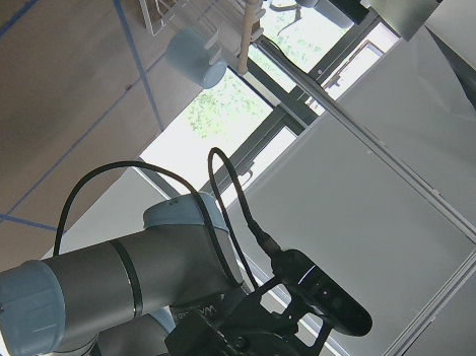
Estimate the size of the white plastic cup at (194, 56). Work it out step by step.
True size ~ 10.1 cm
Endpoints: (172, 38), (221, 79)
Size in the image = sqrt((221 - 172)**2 + (79 - 38)**2) = 64 px
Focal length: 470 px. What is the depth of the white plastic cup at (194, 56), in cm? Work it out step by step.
Distance from the camera = focal length * true size / size in the image = 470 * 10.1 / 64 = 74.2 cm
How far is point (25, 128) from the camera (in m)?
0.751
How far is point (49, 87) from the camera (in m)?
0.718
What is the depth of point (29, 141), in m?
0.793
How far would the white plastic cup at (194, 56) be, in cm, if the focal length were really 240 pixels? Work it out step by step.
Distance from the camera = focal length * true size / size in the image = 240 * 10.1 / 64 = 37.9 cm
